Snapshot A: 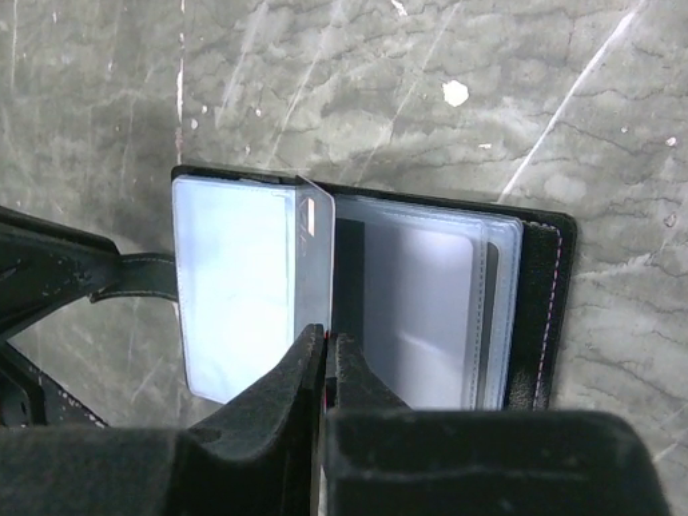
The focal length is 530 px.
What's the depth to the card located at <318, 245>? Approximately 181 mm
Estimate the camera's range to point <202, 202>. Approximately 206 mm
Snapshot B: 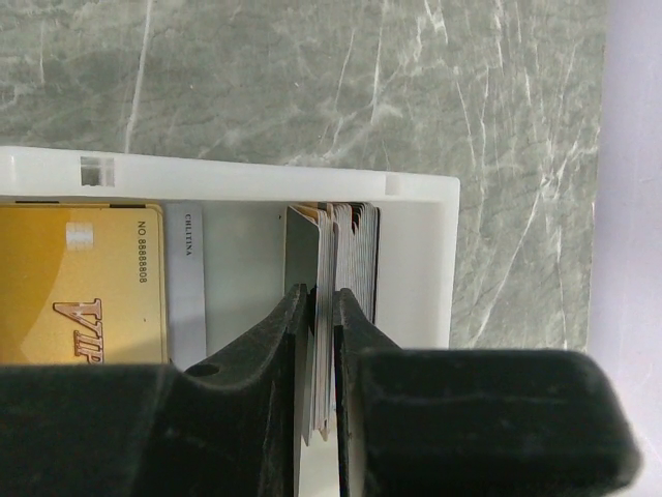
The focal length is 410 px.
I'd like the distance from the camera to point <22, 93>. Approximately 145 mm
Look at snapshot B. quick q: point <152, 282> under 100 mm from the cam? No
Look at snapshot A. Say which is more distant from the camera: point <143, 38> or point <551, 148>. Point <143, 38>
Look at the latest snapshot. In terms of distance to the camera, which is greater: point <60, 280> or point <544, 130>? Point <544, 130>
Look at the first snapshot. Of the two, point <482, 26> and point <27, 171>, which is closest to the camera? Point <482, 26>
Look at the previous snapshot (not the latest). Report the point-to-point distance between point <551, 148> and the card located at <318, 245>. Approximately 81 mm
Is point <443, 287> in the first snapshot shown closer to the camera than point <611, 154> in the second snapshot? Yes
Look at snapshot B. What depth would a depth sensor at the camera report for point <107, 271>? Approximately 153 mm
